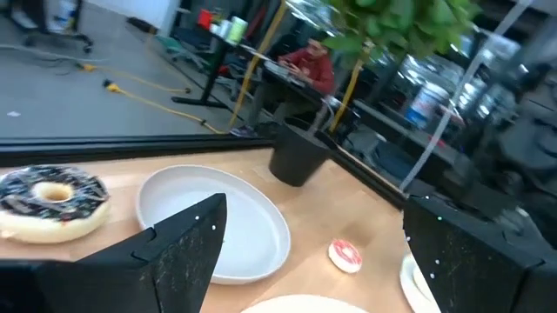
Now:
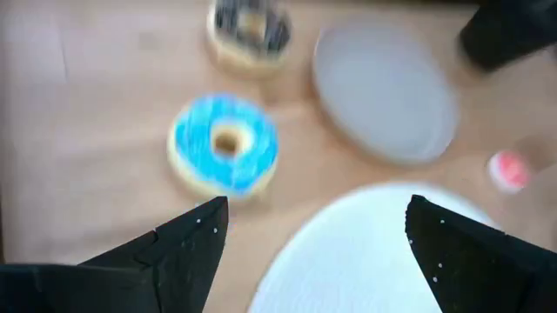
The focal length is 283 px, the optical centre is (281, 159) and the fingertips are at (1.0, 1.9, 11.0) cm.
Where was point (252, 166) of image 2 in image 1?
out of view
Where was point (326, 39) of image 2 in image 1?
[148, 187]
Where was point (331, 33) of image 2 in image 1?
[151, 182]
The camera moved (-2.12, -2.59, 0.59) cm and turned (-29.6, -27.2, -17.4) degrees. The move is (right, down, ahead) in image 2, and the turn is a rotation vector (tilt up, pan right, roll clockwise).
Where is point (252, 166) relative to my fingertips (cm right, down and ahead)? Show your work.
Match in image 1: out of view, so can't triangulate
Depth ≈ 20.0 cm
Right of the camera = (x - centre x) × depth / focal length = (252 - 281) × 20.0 / 283 = -2.0 cm
Down from the camera = (y - centre y) × depth / focal length = (166 - 159) × 20.0 / 283 = 0.5 cm
Offset = (right, down, depth) - fingertips = (-2.0, 0.5, 20.0) - (1.0, 1.9, 11.0) = (-3.0, -1.4, 9.0) cm
Between the fingers? no
